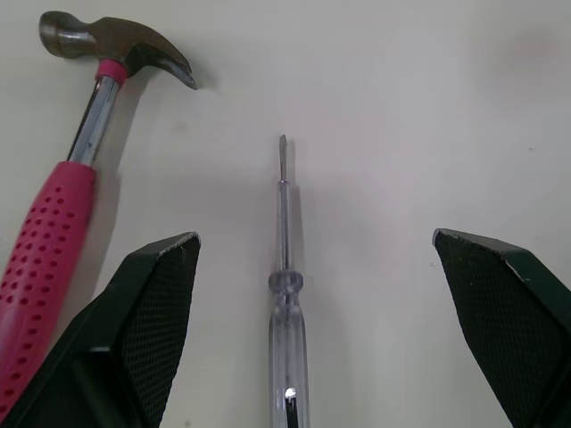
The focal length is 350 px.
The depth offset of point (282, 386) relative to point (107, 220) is -20 millimeters.
